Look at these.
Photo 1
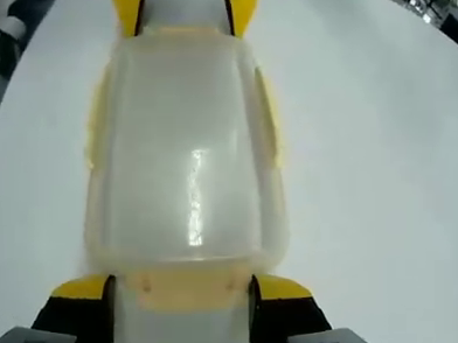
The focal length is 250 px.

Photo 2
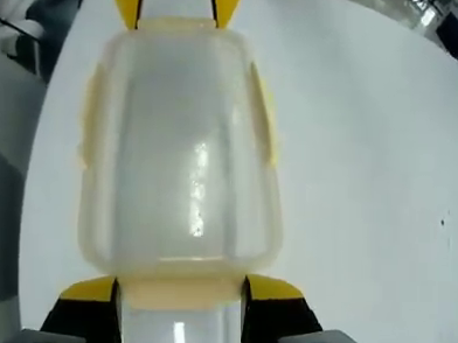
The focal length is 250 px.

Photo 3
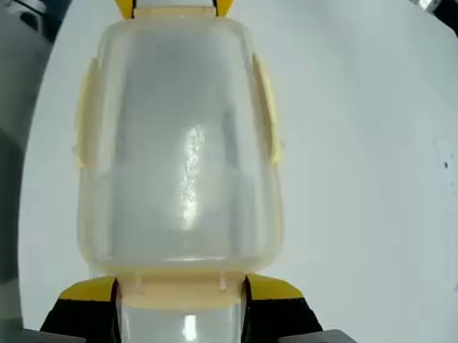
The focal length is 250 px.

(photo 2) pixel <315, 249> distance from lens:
24.4 centimetres
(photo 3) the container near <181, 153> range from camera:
17.7 centimetres
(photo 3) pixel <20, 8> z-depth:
34.2 centimetres
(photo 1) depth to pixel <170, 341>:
11.0 centimetres
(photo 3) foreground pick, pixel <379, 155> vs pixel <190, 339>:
Pixel <190, 339>
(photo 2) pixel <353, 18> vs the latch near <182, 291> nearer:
The latch near <182, 291>
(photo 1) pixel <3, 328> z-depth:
8.4 centimetres
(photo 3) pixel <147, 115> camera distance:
18.1 centimetres
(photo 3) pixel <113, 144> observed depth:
17.1 centimetres
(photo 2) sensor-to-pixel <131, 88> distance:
18.5 centimetres
